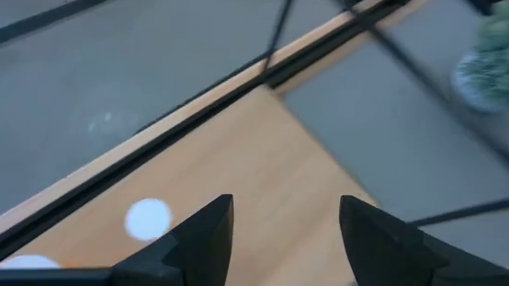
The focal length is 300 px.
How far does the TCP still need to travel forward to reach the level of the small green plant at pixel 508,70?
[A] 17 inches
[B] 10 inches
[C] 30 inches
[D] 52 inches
[B] 10 inches
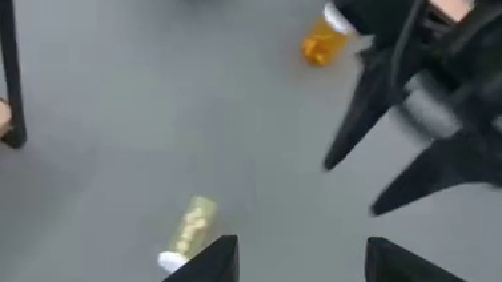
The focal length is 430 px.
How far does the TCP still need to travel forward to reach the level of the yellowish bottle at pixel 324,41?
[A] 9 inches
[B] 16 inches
[B] 16 inches
